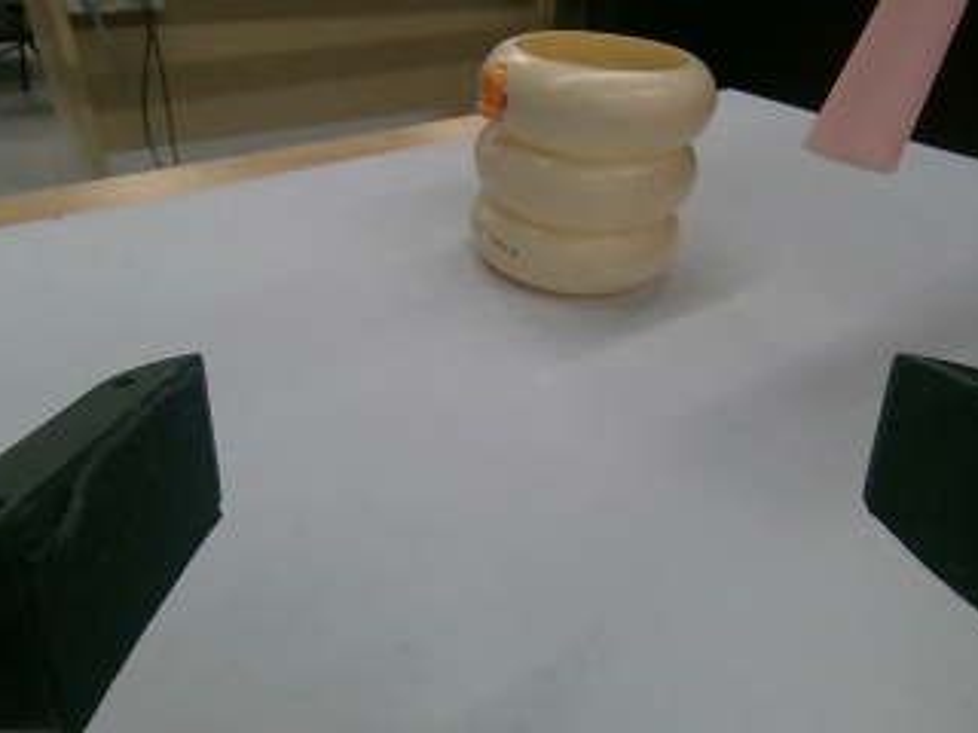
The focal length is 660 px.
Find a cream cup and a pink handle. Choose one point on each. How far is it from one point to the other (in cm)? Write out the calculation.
Cream cup: at (597, 96), depth ≈ 25.2 cm
Pink handle: at (863, 126), depth ≈ 21.8 cm
Difference across the image ≈ 8.5 cm
Depth difference = 25.2 - 21.8 = 3.4 cm
Straight-line distance = √(difference across the image² + depth difference²) = √(8.5² + 3.4²) = 9.2 cm
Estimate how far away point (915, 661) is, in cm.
16.9
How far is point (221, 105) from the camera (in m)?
1.45
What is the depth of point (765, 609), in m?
0.18
